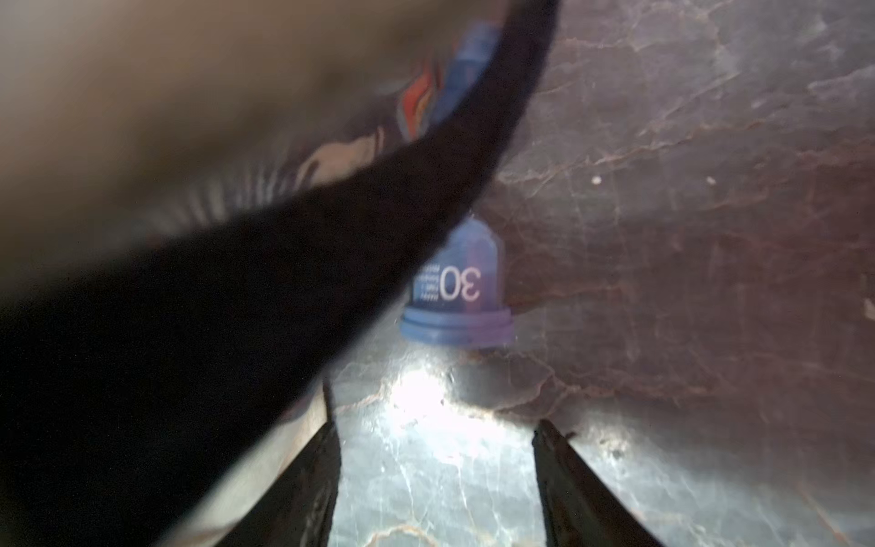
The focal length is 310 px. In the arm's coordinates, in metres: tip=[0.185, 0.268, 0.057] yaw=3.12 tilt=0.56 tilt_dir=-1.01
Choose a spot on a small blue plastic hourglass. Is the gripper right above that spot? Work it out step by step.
Small blue plastic hourglass: pixel (467, 284)
Going straight down, the gripper lands at: (468, 385)
Error right in the image ~ 0.007 m
Error up in the image ~ 0.046 m
Image right, in the arm's axes = (cos(yaw), sin(yaw)) = (cos(3.12), sin(3.12)) = (-1.000, 0.022)
Image up, in the arm's axes = (-sin(yaw), cos(yaw)) = (-0.022, -1.000)
Move = error right * image right + error up * image up = 0.007 * (-1.000, 0.022) + 0.046 * (-0.022, -1.000) = (-0.008, -0.046) m
Target = tip + move = (0.185, 0.268) + (-0.008, -0.046) = (0.177, 0.222) m
Distance to move = sqrt((-0.008)**2 + (-0.046)**2) = 0.047 m
Lined up (within 0.02 m)? 0.047 >= 0.02, so no
